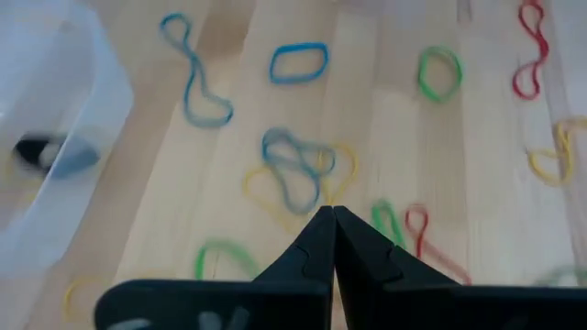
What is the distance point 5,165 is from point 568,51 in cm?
58.1

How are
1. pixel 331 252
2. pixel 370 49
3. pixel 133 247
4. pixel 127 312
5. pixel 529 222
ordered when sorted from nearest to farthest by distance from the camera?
1. pixel 127 312
2. pixel 331 252
3. pixel 133 247
4. pixel 529 222
5. pixel 370 49

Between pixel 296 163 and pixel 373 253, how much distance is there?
20.2cm

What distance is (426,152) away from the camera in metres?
0.281

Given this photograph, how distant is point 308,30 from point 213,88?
0.405 feet

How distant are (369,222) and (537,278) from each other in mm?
149

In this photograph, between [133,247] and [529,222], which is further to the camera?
[529,222]

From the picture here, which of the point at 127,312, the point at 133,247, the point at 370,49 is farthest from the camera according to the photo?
the point at 370,49

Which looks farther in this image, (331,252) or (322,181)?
(322,181)

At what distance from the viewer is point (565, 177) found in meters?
0.283

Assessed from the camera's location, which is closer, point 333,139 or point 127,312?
point 127,312

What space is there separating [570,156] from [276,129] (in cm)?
29.2

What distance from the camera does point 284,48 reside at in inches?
12.24

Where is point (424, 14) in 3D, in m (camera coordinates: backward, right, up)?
(-0.343, 0.149, 0.180)

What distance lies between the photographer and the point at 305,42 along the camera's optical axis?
1.039 feet

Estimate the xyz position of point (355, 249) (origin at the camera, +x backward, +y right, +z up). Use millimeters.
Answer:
(-73, 14, -20)

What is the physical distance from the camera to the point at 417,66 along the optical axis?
316 millimetres

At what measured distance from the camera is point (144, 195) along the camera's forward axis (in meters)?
0.250

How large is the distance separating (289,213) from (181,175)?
0.327 feet

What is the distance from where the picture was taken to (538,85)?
12.56 inches

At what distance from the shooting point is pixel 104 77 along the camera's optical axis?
0.226m

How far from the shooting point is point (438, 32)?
335 millimetres

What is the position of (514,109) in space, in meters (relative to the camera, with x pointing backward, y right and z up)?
(-0.306, 0.227, 0.061)
